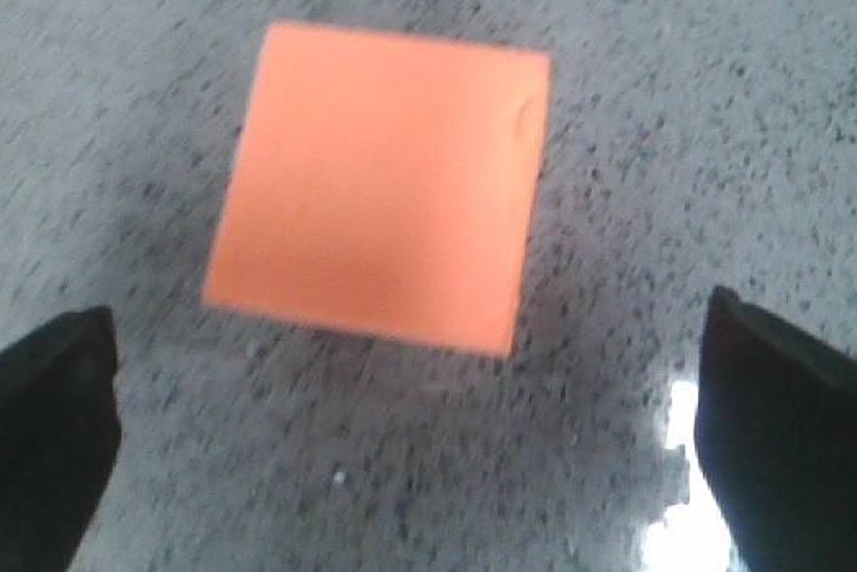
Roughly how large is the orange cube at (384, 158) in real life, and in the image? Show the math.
Physical size ~ 6.1 cm
Edges: (355, 331), (405, 34)
Apparent size = sqrt((405 - 355)**2 + (331 - 34)**2) = 301 px
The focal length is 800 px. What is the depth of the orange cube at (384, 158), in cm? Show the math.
Distance = focal length * physical size / apparent size = 800 * 6.1 / 301 = 16.2 cm
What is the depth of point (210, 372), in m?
0.217
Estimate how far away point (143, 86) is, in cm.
23.9
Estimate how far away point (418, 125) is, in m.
0.163
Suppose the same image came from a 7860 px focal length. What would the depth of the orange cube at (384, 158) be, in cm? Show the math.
Distance = focal length * physical size / apparent size = 7860 * 6.1 / 301 = 159.3 cm
